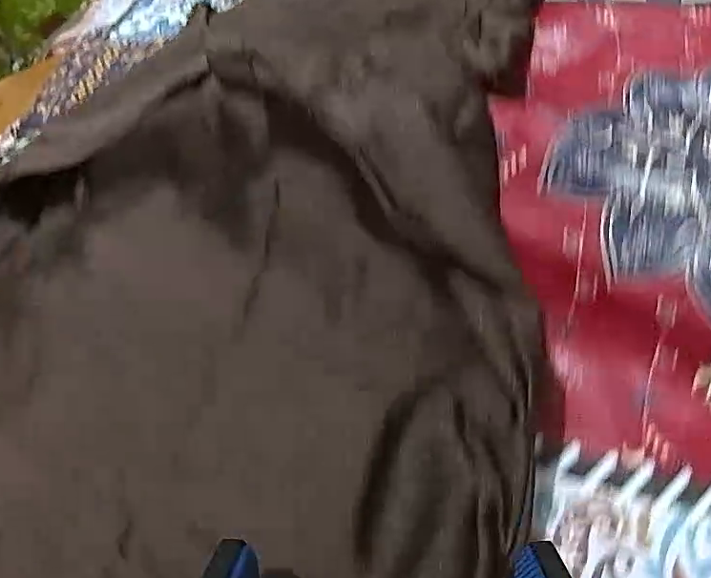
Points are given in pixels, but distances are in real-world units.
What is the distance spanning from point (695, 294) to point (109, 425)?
0.549ft

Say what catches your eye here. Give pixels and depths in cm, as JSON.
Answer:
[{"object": "green bag", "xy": [18, 10], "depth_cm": 121.1}]

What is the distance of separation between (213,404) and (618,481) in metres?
0.110

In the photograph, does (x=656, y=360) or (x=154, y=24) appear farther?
(x=154, y=24)

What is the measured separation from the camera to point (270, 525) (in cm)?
13.1

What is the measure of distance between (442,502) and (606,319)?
6.3 centimetres

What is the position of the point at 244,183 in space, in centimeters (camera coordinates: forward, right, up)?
(19.6, -3.7, 3.6)

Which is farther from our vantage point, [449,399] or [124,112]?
[124,112]

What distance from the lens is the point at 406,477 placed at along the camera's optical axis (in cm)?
13.2

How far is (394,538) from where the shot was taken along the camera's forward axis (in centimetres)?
12.3

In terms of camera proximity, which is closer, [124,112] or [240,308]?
[240,308]

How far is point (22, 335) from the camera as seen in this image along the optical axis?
20.6 cm

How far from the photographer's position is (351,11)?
9.23 inches

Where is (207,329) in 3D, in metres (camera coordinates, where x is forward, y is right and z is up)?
(0.175, -0.045, -0.011)

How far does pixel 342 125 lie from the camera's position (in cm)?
15.8

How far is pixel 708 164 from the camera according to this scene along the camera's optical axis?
0.135 m

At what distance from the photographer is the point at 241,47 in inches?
8.83

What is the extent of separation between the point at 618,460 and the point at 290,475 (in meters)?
0.083
